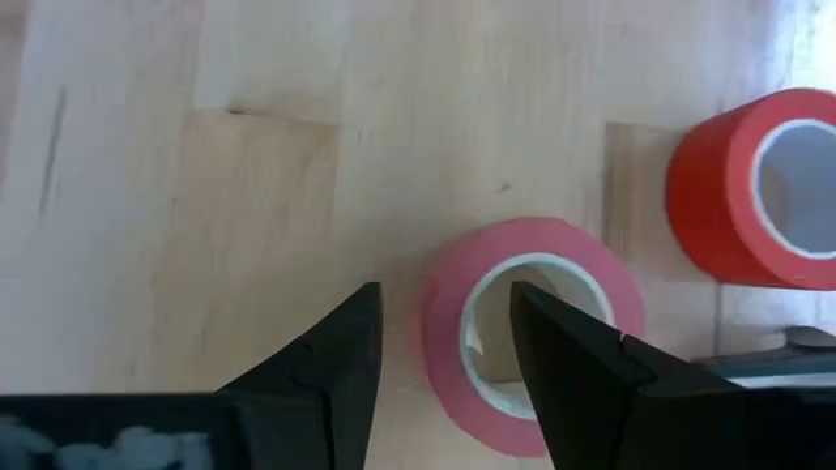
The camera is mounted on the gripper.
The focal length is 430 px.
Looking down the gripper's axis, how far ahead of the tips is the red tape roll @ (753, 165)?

About 0.026 m

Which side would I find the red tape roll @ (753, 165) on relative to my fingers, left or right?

Right

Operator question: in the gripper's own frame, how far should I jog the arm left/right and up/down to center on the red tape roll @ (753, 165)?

Right by 0.087 m / up by 0.032 m

